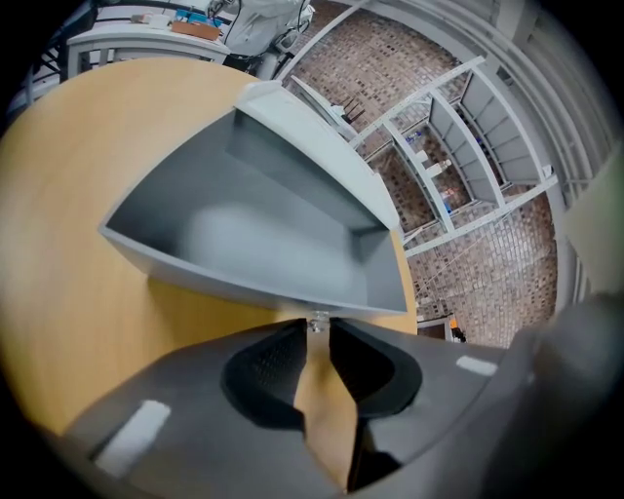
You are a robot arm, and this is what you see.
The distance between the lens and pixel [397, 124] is 1.07 m.
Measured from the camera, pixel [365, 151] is 1.34 m away.
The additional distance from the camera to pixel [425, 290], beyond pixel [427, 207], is 0.24 m.
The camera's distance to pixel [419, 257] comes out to 1.40 m.
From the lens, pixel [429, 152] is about 1.01 m away.
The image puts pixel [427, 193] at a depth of 1.13 m.
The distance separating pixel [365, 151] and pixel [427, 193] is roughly 0.76 m.
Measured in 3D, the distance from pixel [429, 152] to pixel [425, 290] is 1.49 m.
